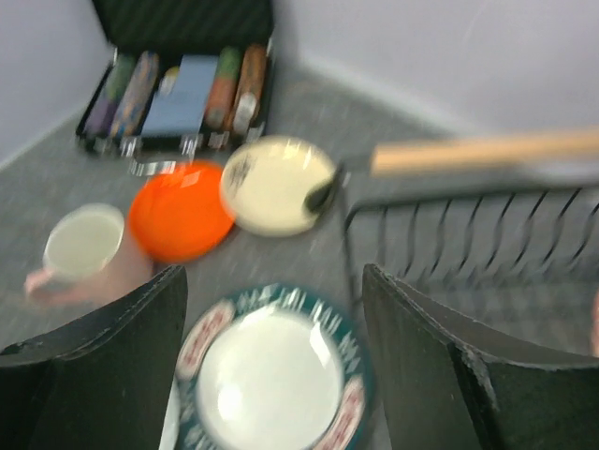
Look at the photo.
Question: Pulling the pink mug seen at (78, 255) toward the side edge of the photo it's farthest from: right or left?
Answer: right

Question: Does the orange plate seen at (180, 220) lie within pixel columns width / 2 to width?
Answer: no

